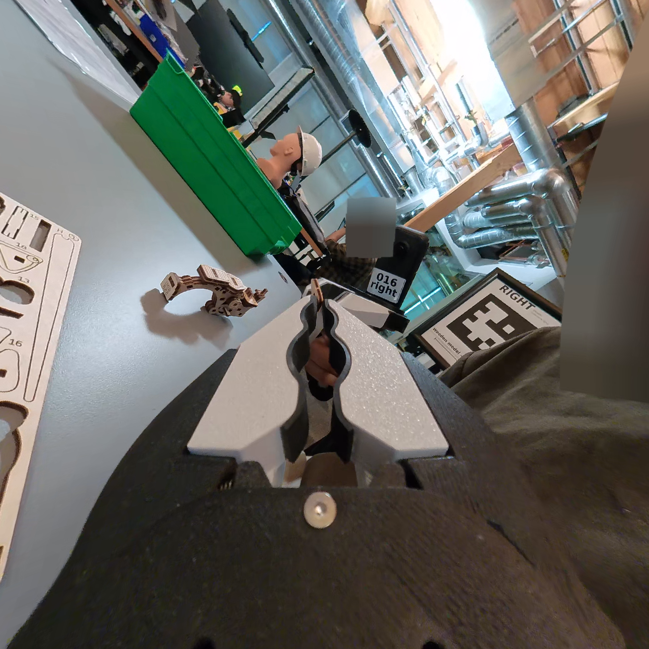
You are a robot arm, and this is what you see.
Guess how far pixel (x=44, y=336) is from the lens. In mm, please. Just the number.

112

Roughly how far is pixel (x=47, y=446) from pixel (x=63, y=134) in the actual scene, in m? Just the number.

0.261

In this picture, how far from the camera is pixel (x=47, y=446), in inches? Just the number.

3.7

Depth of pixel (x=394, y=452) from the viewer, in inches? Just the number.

2.5

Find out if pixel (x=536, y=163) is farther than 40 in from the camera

Yes

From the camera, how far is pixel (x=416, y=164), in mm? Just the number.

4279

